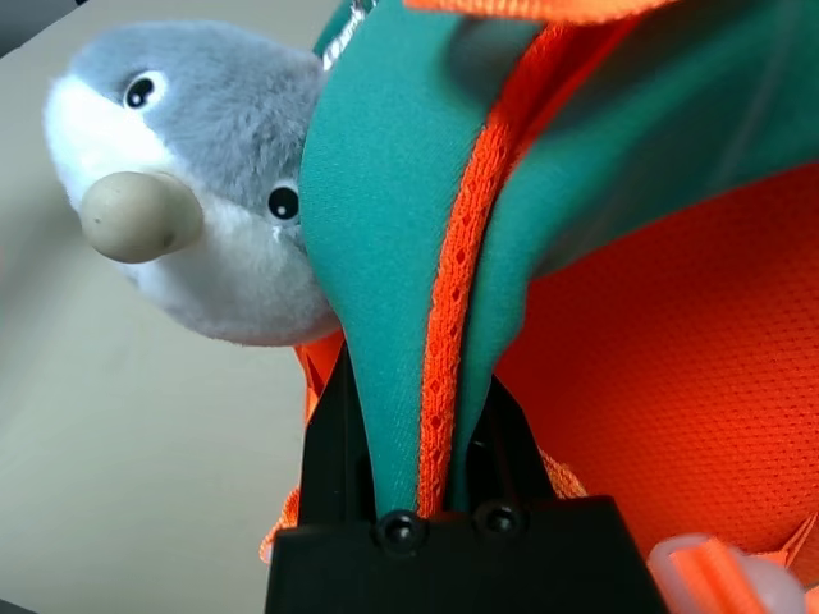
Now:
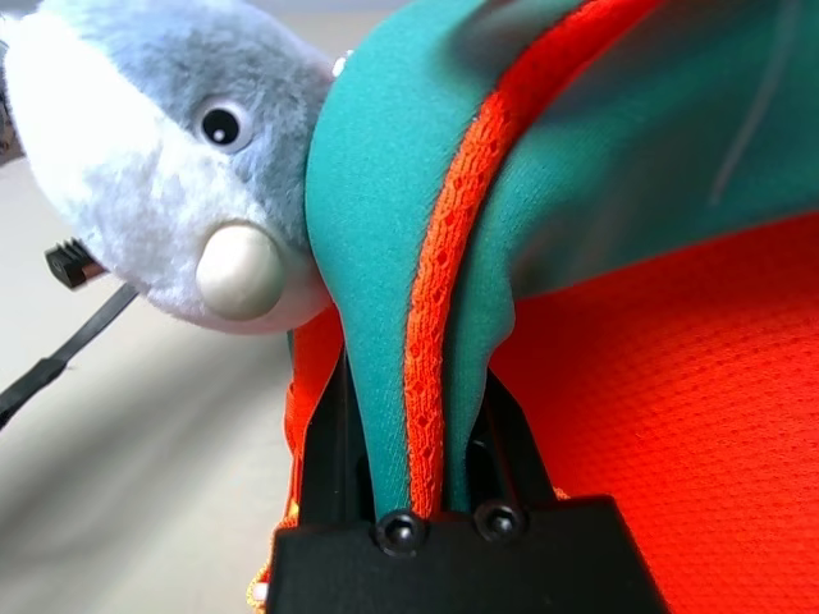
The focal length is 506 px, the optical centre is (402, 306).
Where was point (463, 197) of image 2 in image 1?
moved
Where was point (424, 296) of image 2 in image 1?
moved
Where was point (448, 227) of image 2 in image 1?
moved
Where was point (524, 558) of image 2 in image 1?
on the gripper
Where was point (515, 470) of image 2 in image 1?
on the gripper
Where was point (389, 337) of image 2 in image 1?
moved
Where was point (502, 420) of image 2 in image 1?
on the gripper
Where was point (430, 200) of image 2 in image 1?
moved
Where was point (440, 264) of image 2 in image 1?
moved
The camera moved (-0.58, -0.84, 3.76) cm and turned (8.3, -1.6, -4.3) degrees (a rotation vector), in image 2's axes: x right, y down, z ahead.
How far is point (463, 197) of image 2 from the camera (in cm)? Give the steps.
In image 1: it moved, so can't triangulate
Estimated depth ~ 7.3 cm
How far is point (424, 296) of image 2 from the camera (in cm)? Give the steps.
In image 1: it moved, so can't triangulate
Estimated depth ~ 7.6 cm
